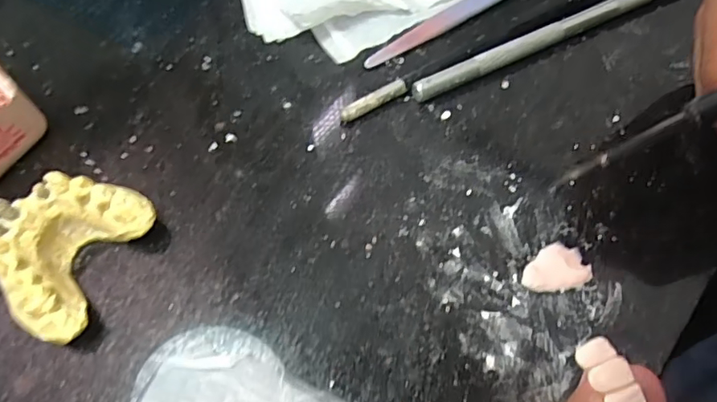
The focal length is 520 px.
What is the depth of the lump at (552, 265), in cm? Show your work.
Edges: (521, 275), (592, 275)
Physical span ≈ 2.5 cm
Span in the image = 592 - 521 = 71 px
Depth = focal length × physical span / span in the image = 520 × 2.5 / 71 = 18.3 cm
